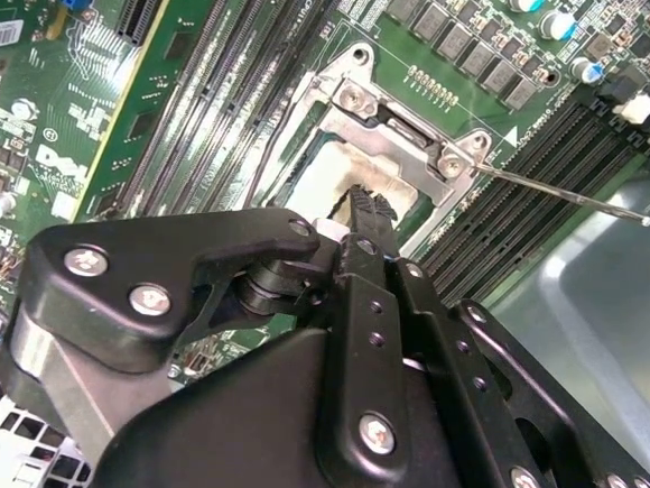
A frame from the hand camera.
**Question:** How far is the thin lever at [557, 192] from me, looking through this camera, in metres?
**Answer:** I'd say 0.173 metres.

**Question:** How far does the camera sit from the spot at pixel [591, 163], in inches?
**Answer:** Depth: 6.7 inches.

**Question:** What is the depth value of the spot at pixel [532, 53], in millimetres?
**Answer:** Close to 152 millimetres.

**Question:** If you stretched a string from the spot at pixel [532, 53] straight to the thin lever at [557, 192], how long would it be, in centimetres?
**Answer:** Approximately 5.4 centimetres.

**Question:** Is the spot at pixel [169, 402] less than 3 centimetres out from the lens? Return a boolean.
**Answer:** false

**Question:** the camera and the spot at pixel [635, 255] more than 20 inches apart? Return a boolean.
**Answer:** false

